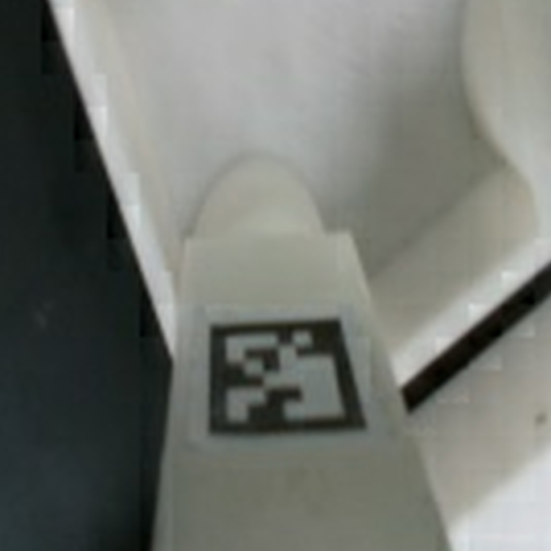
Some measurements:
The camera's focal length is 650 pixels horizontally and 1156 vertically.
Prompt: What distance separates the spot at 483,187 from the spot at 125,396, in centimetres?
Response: 8.9 centimetres.

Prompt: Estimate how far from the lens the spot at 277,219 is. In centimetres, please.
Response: 14.1 centimetres.

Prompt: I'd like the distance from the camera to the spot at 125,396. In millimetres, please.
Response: 156 millimetres.

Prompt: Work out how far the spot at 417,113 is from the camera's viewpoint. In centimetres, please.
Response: 14.9 centimetres.

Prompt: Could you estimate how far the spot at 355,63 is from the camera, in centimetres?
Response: 14.6 centimetres.

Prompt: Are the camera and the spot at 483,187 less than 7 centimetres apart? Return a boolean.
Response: False

